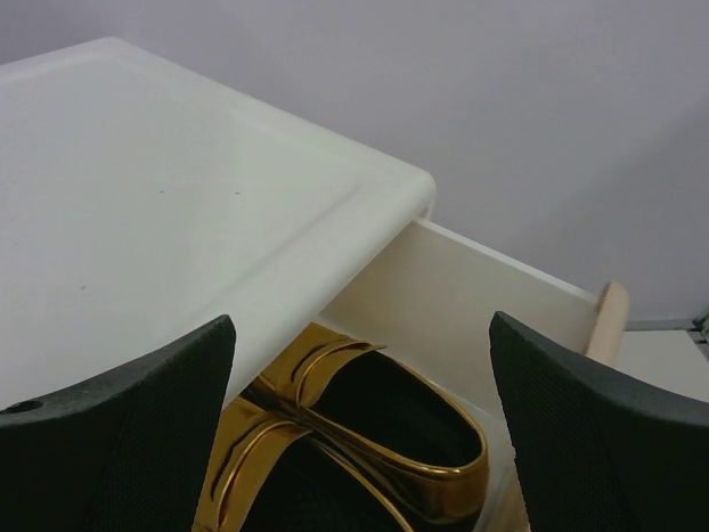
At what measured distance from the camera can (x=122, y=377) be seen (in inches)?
3.67

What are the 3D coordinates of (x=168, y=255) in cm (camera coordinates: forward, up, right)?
(24.6, 0.6, -10.2)

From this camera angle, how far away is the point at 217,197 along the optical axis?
11.19 inches

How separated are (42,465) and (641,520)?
9.0cm

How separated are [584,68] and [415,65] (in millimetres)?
206

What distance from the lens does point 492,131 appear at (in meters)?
0.58

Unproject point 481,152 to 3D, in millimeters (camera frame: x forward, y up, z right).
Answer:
(597, 153, 171)

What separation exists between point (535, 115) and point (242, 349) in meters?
0.51

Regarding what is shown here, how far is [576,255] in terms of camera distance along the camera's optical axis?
2.466 feet

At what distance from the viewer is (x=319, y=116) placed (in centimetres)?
54.8

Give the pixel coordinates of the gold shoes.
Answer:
(368, 414)

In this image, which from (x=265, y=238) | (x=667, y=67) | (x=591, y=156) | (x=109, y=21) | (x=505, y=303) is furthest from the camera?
(x=591, y=156)

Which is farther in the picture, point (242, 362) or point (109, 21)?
point (109, 21)

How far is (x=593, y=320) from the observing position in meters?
0.27

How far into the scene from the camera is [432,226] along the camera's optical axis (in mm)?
328

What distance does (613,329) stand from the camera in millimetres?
252

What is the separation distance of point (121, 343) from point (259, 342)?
62mm

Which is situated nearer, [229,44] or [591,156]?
[229,44]
